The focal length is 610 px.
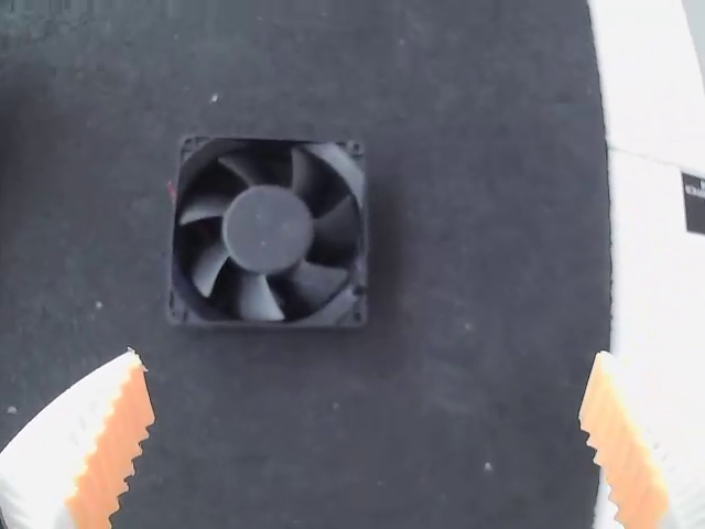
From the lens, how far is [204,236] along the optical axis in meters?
0.281

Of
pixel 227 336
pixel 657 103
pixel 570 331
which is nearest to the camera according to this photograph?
pixel 227 336

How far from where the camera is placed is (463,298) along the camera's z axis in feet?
1.084

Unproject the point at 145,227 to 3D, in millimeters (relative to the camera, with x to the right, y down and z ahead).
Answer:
(-113, -26, 301)

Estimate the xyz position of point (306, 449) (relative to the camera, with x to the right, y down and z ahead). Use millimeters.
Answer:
(-28, 88, 300)

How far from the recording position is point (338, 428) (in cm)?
30.5

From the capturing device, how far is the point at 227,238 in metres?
0.278

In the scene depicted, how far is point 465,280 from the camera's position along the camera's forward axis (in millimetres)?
333

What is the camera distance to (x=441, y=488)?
1.019 feet

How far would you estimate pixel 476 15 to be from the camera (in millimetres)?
369

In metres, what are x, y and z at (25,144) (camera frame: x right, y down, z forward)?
(-0.193, -0.077, 0.292)

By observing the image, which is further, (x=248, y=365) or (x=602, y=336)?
(x=602, y=336)

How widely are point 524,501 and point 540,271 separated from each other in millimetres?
136

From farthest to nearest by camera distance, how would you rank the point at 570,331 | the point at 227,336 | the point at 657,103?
the point at 657,103 → the point at 570,331 → the point at 227,336

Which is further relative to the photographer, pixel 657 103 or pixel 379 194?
pixel 657 103

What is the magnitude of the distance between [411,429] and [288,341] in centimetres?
8.0

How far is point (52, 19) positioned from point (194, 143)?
0.155 meters

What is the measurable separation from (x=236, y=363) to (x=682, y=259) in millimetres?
305

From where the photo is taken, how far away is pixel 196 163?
0.282 m

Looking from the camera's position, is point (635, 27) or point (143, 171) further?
point (635, 27)

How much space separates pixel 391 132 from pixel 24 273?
8.76 inches

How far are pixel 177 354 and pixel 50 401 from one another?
79mm

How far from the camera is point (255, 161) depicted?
292mm
